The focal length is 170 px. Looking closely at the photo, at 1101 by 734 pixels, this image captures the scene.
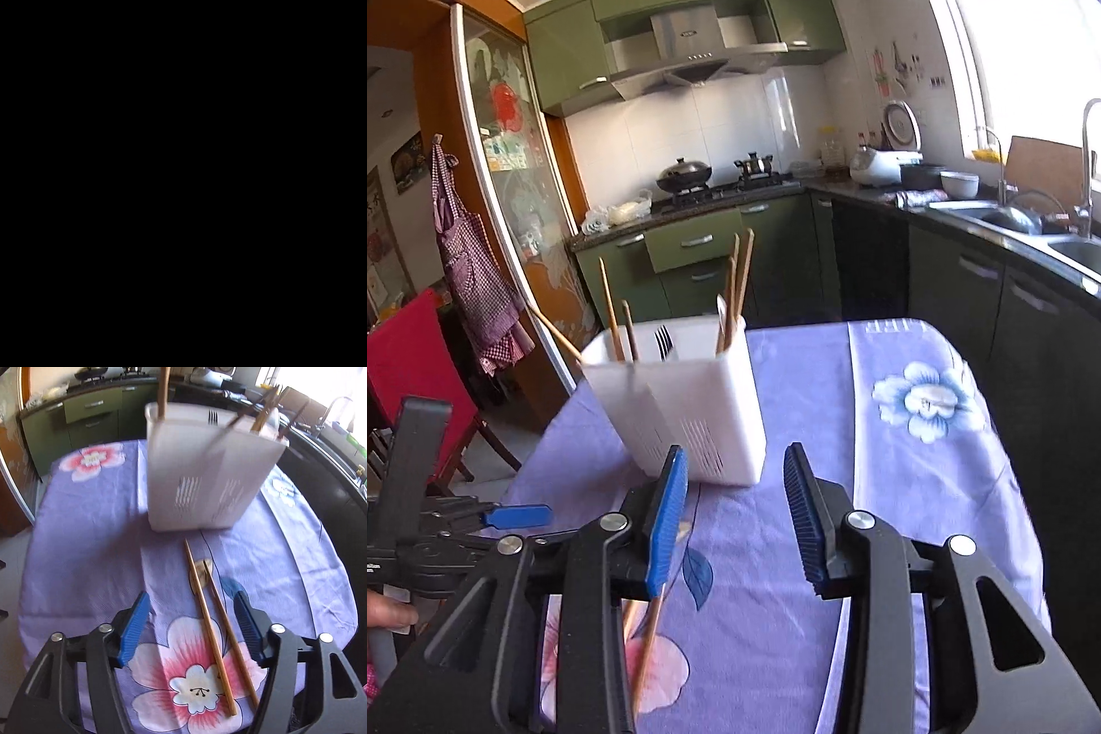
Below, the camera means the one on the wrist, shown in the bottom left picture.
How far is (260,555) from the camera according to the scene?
0.248m

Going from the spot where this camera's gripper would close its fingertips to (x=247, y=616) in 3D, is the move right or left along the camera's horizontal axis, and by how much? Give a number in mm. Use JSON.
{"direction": "right", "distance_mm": 28}

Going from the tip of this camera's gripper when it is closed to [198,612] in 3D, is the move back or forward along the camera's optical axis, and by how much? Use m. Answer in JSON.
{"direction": "forward", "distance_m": 0.064}

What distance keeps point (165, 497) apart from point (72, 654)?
0.168m

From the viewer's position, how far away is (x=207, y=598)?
20.4 centimetres

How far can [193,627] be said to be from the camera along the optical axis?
0.184 metres

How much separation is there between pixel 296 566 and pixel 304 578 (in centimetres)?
2.5

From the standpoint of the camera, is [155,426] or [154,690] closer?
[155,426]

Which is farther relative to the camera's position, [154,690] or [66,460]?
[66,460]

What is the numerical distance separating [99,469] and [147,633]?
0.314 m

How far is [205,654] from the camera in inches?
6.68

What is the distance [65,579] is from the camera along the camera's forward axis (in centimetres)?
18.6

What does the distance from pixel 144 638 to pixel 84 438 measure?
1713 millimetres

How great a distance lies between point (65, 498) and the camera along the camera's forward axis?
252 millimetres

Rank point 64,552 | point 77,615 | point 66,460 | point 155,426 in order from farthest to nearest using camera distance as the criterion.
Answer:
point 66,460, point 64,552, point 77,615, point 155,426

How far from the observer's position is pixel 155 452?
0.428ft

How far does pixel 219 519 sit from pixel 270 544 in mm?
103

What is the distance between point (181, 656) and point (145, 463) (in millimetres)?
342

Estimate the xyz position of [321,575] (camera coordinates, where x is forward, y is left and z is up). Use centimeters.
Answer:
(24.8, -25.9, -4.7)

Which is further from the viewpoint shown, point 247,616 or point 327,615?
point 327,615

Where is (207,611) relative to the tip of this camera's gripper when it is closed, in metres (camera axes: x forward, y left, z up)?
(0.062, -0.022, -0.036)

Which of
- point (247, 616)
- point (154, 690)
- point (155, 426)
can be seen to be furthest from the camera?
point (154, 690)

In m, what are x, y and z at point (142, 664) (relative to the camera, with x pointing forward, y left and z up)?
(0.155, 0.046, -0.123)

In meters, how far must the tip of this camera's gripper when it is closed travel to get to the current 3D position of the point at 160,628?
0.077

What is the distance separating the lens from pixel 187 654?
0.168 meters

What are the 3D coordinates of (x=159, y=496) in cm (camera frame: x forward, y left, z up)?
(18.0, 2.6, 5.8)

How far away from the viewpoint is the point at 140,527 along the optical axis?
9.50 inches
